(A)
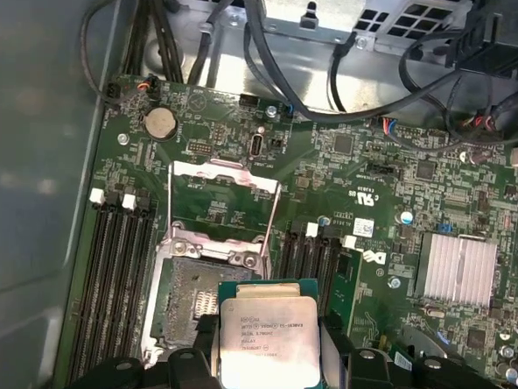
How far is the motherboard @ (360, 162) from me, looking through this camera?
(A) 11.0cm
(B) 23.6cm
B
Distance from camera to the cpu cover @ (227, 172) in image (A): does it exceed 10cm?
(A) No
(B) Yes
B
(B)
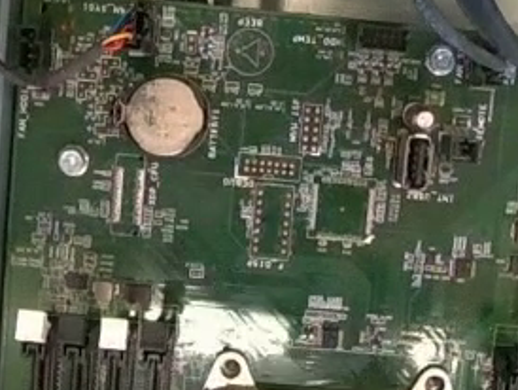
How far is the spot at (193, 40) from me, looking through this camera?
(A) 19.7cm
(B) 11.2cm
A
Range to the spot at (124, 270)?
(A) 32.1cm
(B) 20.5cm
B
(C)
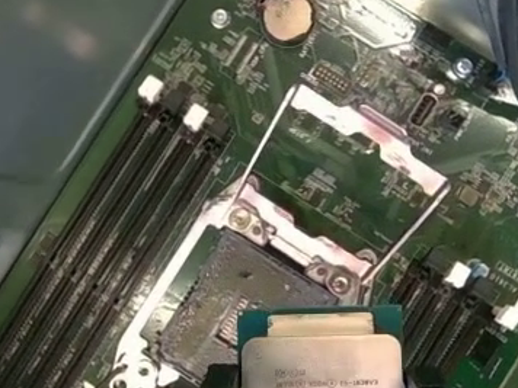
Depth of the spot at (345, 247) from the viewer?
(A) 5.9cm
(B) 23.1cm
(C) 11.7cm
B
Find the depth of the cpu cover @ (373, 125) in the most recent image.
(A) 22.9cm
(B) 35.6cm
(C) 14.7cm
A
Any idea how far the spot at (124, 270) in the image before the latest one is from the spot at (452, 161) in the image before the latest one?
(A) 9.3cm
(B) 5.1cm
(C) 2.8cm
A
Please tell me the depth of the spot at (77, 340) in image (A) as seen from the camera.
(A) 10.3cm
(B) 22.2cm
B
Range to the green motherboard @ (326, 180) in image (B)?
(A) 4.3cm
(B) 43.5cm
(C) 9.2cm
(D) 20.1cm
D
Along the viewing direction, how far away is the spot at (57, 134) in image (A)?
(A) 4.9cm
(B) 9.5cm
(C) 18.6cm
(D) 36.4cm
C
